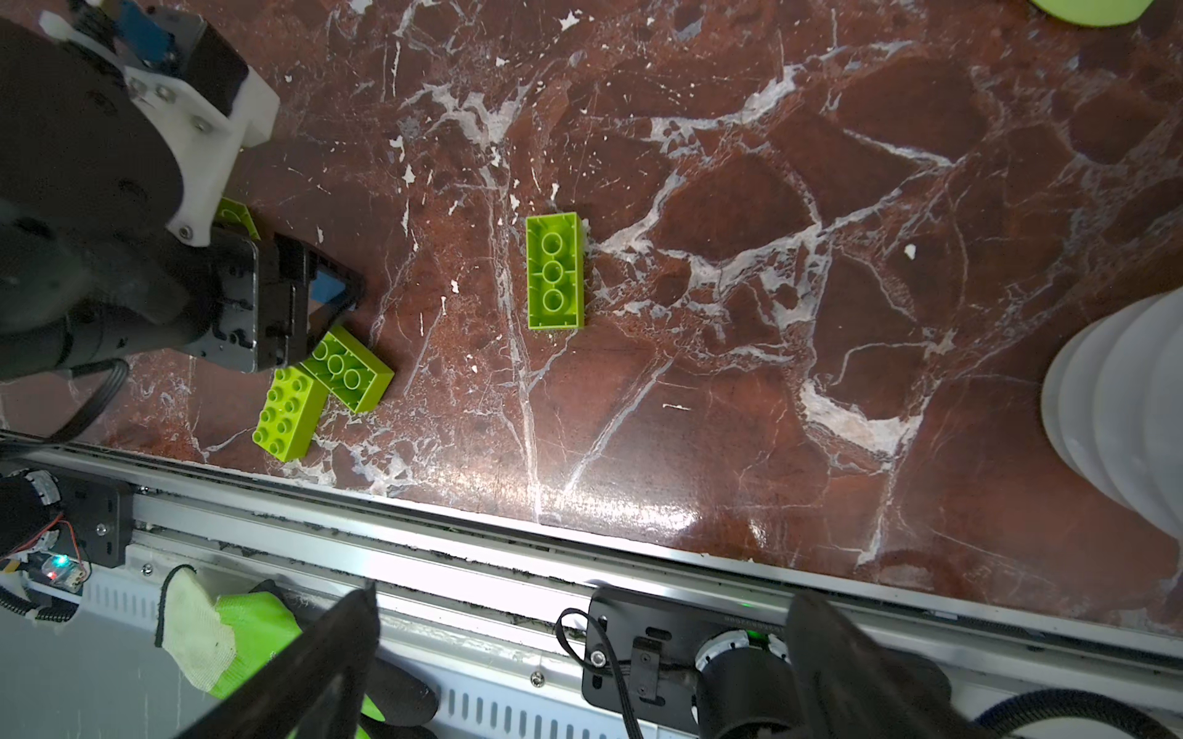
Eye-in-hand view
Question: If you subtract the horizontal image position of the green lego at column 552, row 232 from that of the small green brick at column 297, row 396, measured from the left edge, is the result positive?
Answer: no

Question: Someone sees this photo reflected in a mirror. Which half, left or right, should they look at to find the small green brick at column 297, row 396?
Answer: right

